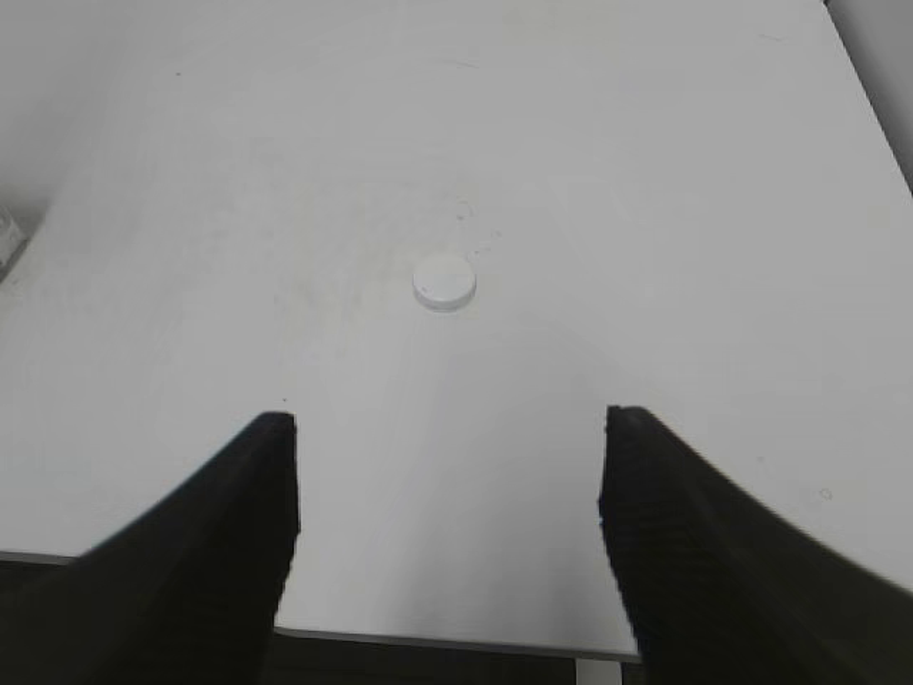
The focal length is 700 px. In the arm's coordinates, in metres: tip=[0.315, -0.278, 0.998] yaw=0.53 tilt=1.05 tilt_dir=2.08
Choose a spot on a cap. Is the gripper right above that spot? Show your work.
Cap: at (445, 280)
Where the gripper would land: (434, 682)
Error right in the picture ≈ 0.007 m
Error up in the picture ≈ 0.224 m
Picture right, in the arm's axes = (cos(yaw), sin(yaw)) = (cos(0.53), sin(0.53)) = (0.863, 0.506)
Picture up, in the arm's axes = (-sin(yaw), cos(yaw)) = (-0.506, 0.863)
Move = error right × picture right + error up × picture up = 0.007 × (0.863, 0.506) + 0.224 × (-0.506, 0.863) = (-0.107, 0.197) m
Target = tip + move = (0.315, -0.278) + (-0.107, 0.197) = (0.208, -0.081) m
Length of the move = √((-0.107)² + 0.197²) = 0.224 m
Lined up (within 0.02 m)? 0.224 ≥ 0.02, so no
